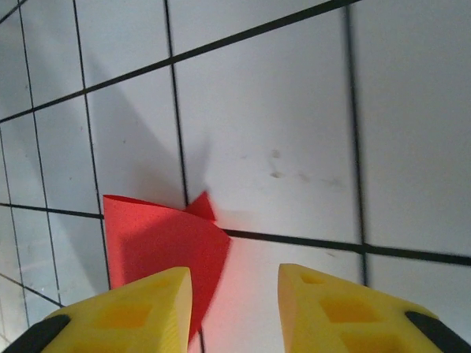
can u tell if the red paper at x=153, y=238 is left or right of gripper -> left
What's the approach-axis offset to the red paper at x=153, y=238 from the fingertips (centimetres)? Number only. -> 8.1
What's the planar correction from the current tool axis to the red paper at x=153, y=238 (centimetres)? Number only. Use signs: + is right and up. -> [-4.6, -5.0]
